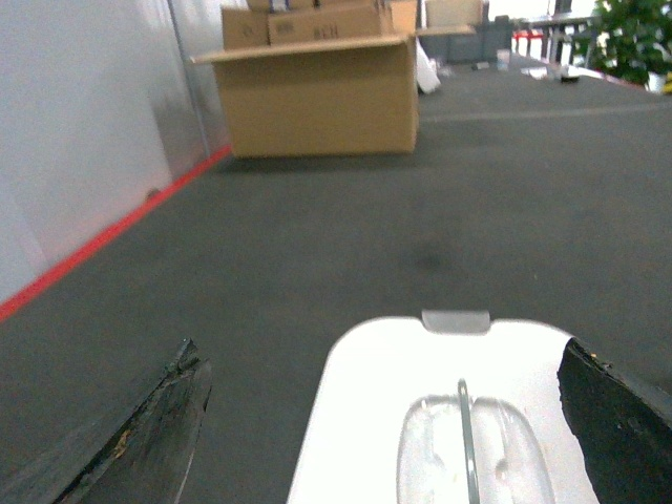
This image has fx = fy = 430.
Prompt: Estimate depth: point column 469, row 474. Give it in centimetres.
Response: 27 cm or so.

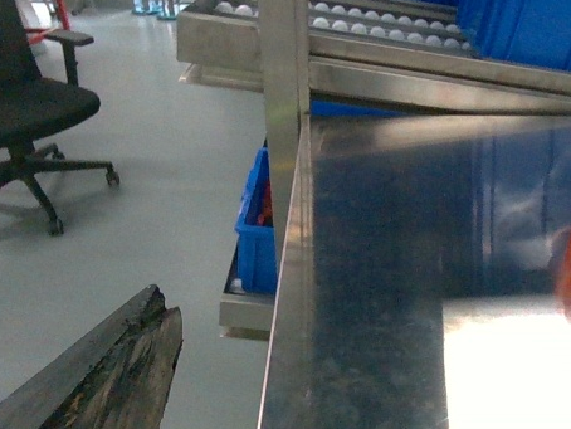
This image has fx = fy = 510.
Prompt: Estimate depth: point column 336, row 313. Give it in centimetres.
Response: 39 cm or so.

